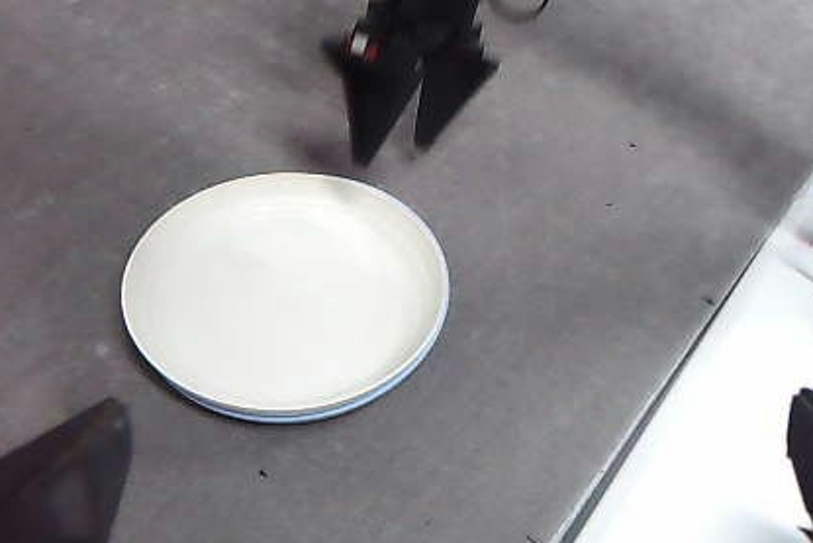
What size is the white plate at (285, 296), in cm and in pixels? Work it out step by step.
Actual span ≈ 20.8 cm
Edge pixels: (122, 296), (447, 296)
Span in pixels = 447 − 122 = 325 px
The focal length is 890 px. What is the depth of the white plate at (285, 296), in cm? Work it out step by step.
Depth = focal length × actual span / span in pixels = 890 × 20.8 / 325 = 57.0 cm
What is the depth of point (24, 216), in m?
0.628
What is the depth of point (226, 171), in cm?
67.4
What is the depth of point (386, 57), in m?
0.594
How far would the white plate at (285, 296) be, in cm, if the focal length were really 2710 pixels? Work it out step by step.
Depth = focal length × actual span / span in pixels = 2710 × 20.8 / 325 = 173.4 cm
